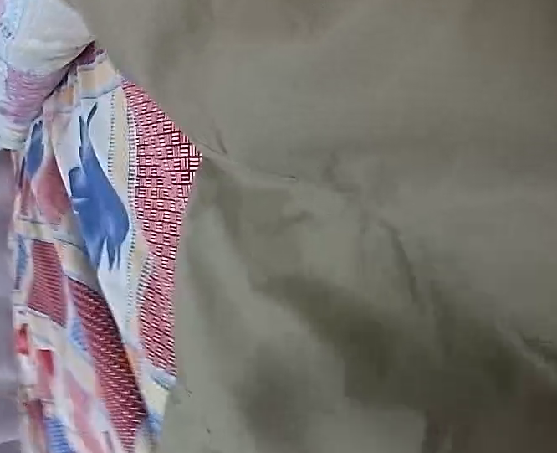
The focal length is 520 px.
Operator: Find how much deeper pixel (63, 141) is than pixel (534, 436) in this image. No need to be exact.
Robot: 0.33 m
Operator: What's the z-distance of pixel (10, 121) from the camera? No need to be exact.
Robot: 0.58 m
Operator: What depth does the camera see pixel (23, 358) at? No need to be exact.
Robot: 0.83 m
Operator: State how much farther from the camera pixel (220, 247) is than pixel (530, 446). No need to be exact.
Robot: 0.07 m
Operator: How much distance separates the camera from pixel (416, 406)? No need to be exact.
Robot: 0.08 m
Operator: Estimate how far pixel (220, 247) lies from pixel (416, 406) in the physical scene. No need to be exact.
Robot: 0.07 m
